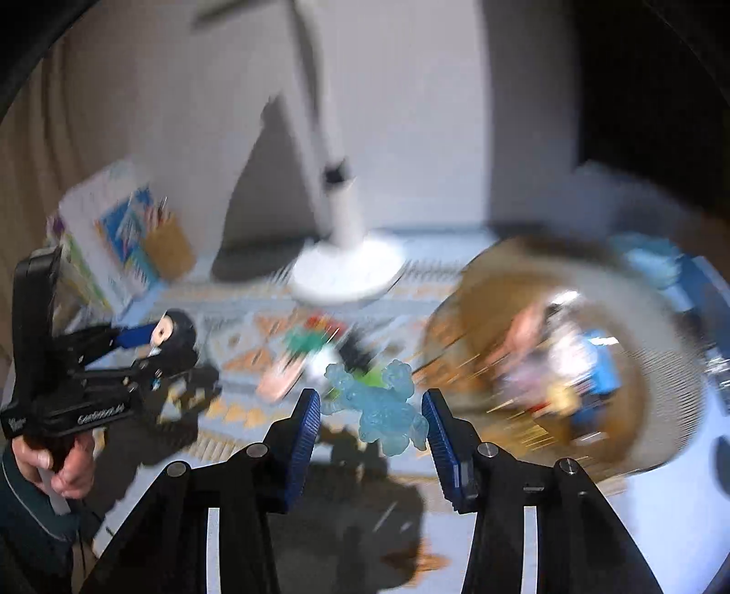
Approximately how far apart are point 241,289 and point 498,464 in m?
0.43

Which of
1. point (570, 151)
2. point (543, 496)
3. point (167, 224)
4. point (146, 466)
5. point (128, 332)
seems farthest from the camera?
point (167, 224)

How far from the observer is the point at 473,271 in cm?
25.6

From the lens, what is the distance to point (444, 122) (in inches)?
11.94

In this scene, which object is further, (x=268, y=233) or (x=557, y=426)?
(x=268, y=233)

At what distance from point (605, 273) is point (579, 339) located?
11.7 centimetres

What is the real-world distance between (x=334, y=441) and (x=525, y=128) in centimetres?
44.8

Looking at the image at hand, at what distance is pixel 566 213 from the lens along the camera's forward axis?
1.121 ft

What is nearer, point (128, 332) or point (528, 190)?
point (128, 332)

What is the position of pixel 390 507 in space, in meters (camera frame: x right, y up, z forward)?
(0.016, -0.132, 0.172)

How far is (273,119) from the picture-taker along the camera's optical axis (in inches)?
13.21

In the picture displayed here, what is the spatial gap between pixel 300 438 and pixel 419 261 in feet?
1.12

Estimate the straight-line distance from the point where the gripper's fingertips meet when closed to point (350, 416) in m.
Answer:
0.11

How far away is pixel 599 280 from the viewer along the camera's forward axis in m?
0.26

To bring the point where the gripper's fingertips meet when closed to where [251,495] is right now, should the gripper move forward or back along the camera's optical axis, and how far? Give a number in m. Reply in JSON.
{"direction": "back", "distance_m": 0.071}

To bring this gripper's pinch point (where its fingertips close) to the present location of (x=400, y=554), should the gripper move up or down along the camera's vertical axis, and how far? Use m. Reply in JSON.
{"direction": "down", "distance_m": 0.121}

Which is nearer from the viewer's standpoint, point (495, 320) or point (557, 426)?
point (557, 426)

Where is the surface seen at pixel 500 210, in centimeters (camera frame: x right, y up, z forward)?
(20.5, 17.5, 37.6)

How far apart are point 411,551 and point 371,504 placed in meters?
0.05

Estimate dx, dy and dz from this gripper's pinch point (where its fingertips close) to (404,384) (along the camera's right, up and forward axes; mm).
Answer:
(16, 8, 0)

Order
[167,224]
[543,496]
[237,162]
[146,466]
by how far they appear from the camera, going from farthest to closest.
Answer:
[167,224] > [237,162] > [146,466] > [543,496]

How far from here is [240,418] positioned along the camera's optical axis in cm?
24.4

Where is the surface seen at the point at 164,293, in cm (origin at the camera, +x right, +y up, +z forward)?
(-41.6, 6.4, 46.5)

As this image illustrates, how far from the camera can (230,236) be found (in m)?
0.51

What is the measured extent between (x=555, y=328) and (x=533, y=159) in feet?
0.86

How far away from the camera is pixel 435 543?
5.75 inches

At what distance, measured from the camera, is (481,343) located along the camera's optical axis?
0.24m
